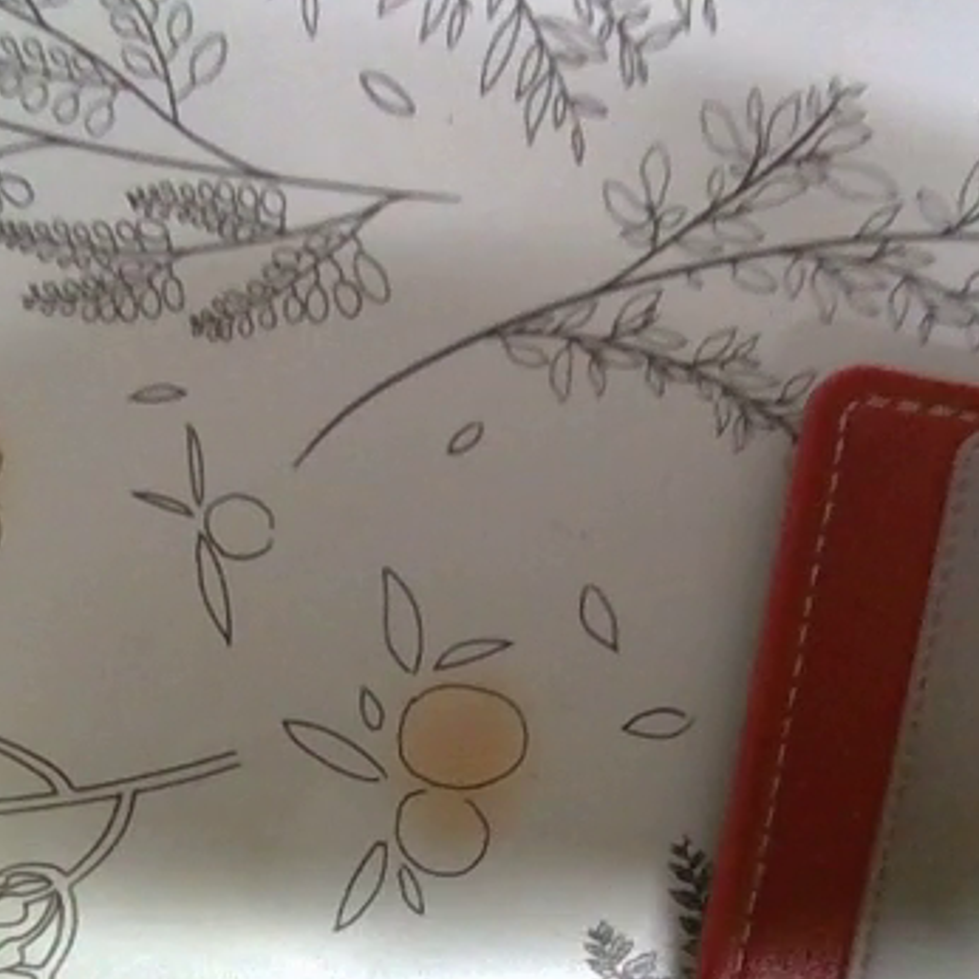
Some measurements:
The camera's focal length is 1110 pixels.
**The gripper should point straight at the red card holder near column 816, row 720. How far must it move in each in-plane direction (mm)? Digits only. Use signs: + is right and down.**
[+31, -1]

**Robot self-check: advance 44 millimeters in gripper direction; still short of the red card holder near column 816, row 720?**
No

